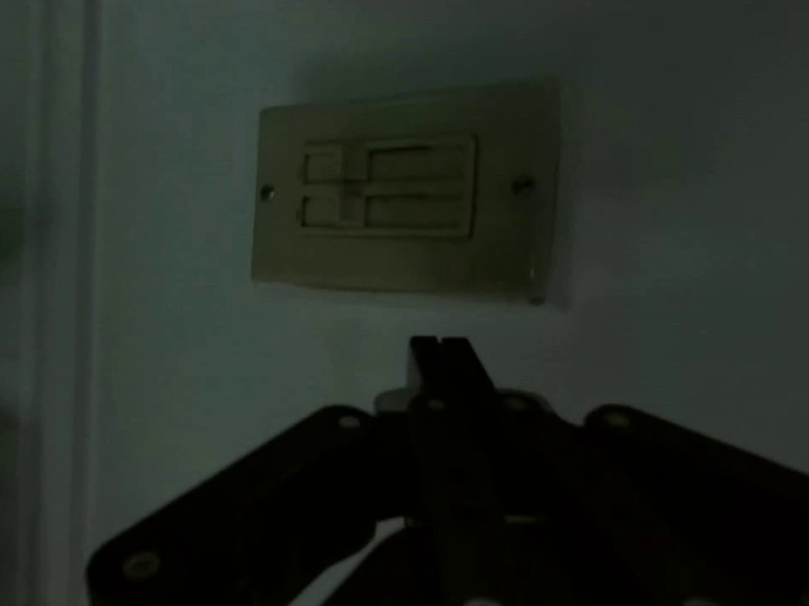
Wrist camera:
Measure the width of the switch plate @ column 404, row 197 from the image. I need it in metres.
0.067 m
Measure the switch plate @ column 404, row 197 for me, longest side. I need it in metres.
0.109 m
